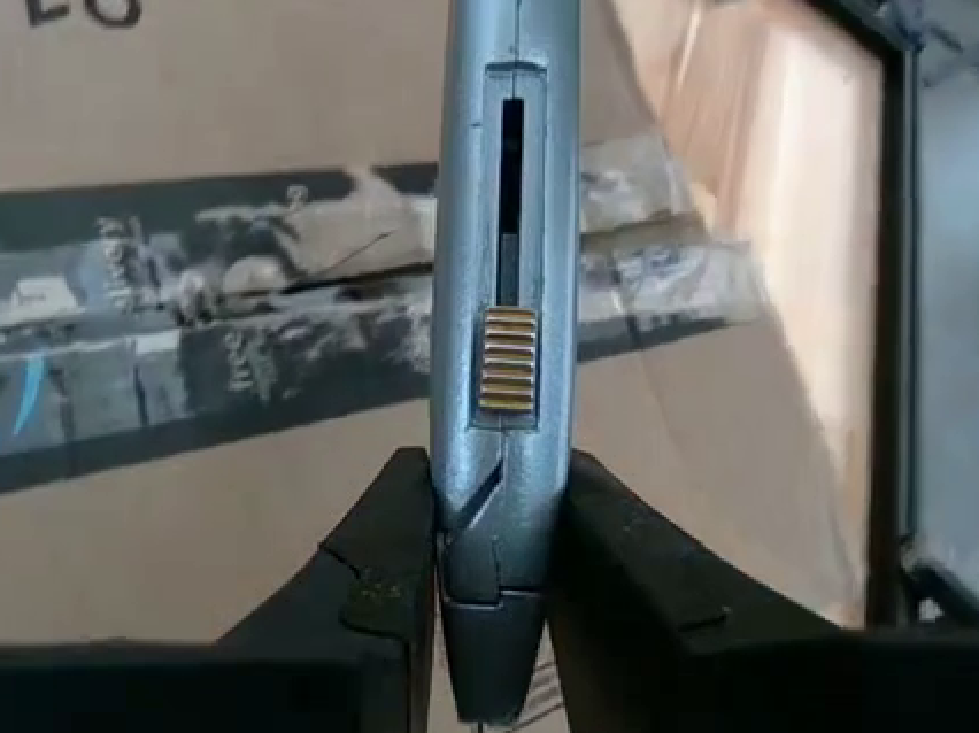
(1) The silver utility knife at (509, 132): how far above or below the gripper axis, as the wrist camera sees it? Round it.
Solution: up by 5 centimeters
